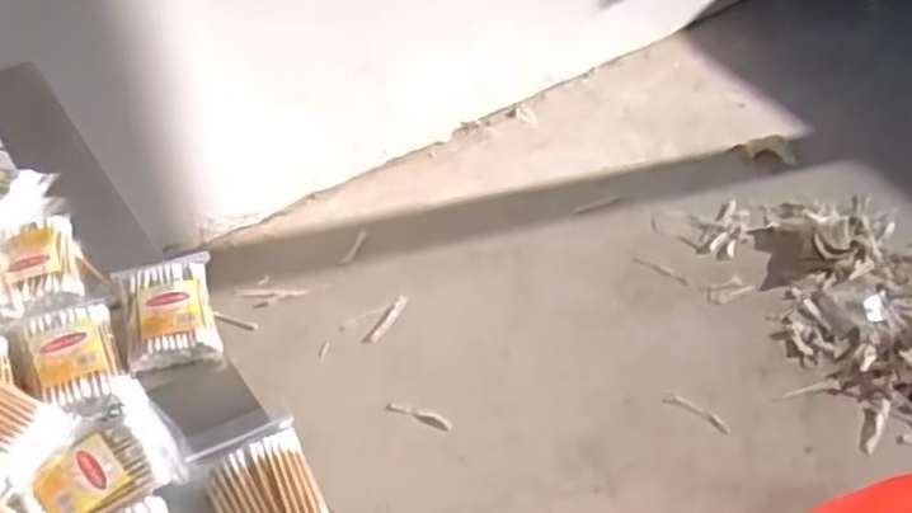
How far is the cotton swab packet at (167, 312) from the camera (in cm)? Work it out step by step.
Edges: (158, 262), (178, 365)
Real span ≈ 7.2 cm
Span in pixels = √((178 − 158)² + (365 − 262)²) = 105 px
Focal length ≈ 840 px
Depth = focal length × real span ÷ span in pixels = 840 × 7.2 ÷ 105 = 57.6 cm
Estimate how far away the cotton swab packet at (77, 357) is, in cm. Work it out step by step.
Edges: (77, 305), (77, 412)
Real span ≈ 6.9 cm
Span in pixels = 412 − 305 = 107 px
Depth = focal length × real span ÷ span in pixels = 840 × 6.9 ÷ 107 = 54.2 cm
